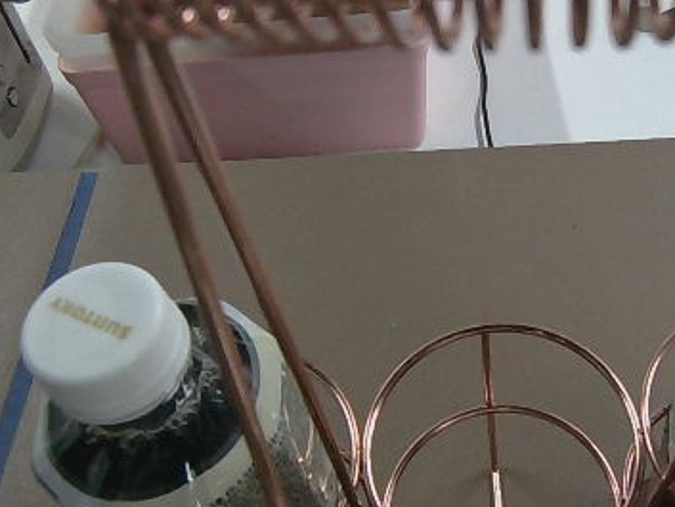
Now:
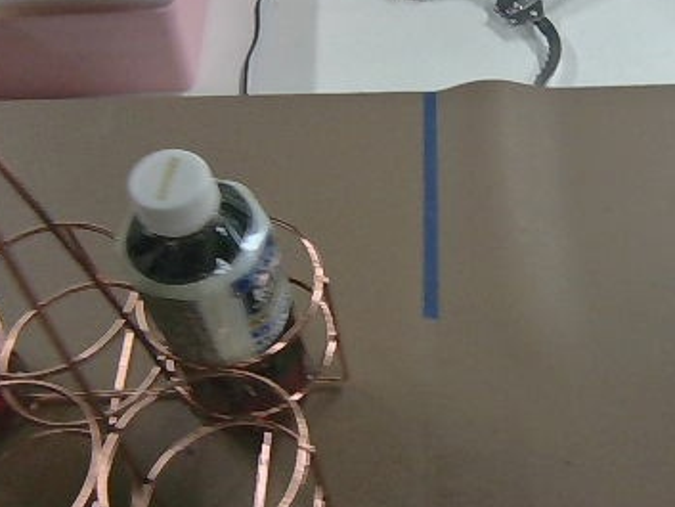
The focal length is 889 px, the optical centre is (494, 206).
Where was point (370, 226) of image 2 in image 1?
out of view
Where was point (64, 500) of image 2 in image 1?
out of view
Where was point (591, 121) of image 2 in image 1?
out of view
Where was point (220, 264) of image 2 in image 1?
out of view
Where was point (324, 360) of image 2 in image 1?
out of view
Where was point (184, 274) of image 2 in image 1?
out of view
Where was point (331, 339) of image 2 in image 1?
out of view
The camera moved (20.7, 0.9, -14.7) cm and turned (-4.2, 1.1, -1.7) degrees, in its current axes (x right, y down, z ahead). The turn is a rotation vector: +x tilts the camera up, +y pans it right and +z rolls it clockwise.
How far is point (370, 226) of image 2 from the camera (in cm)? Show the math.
Same point in image 1: out of view, so can't triangulate
Estimated depth: about 59.1 cm
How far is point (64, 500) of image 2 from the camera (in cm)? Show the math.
Same point in image 1: out of view, so can't triangulate
Estimated depth: about 47.9 cm
